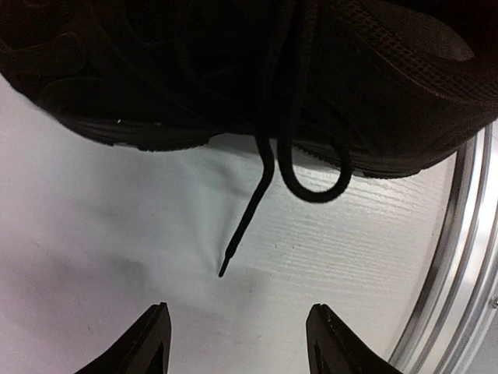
1. How far are the fingers' ends from the shoe at pixel (374, 86)?
9.1 cm
